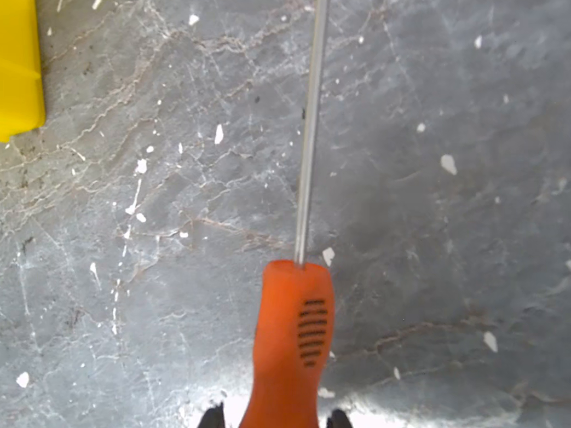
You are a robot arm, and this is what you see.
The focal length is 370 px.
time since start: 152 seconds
Do you think the screwdriver near <290, 342> or the spot at <325, 231> is closer to the camera?
The screwdriver near <290, 342> sits closer.

How far is the spot at <386, 345> to the screwdriver near <290, 342> (cm)?
About 6.4 cm apart.

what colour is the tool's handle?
the handle is orange.

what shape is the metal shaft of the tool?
it's long, thin and straight, like a rod.

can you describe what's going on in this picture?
a screwdriver with an orange handle and a metal shaft is seen from above against a grey, stone-like surface with pale veins and white specks. part of a yellow object shows in the top left corner, and two dark tips poke in at the bottom edge.

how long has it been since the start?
it's been 152 seconds since the start.

